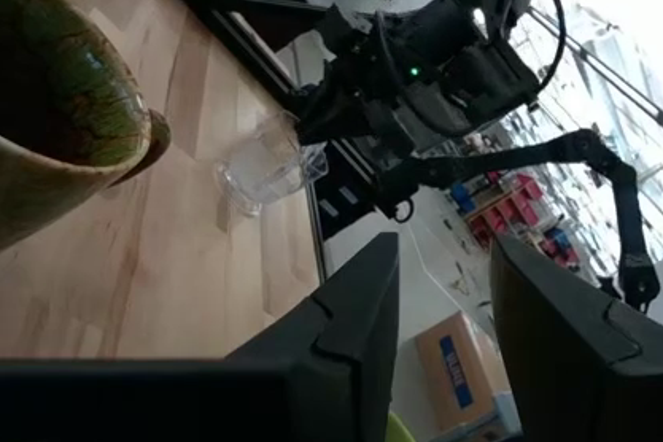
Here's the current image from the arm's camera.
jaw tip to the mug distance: 8.3 inches
